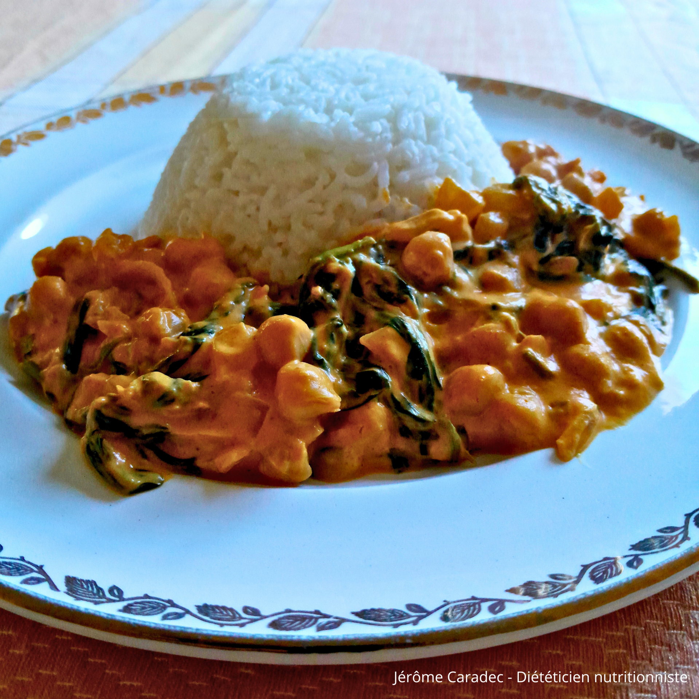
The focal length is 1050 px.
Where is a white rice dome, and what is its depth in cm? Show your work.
Location: (318, 155)
Edge pixels: (150, 205), (474, 113)
Size in pixels = √((474 - 150)² + (205 - 113)²) = 337 px
Physical size ≈ 9.5 cm
Depth = focal length · physical size / size in pixels = 1050 · 9.5 / 337 = 29.6 cm
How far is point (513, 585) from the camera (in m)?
0.199
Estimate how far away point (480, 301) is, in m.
0.258
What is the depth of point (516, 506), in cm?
21.7
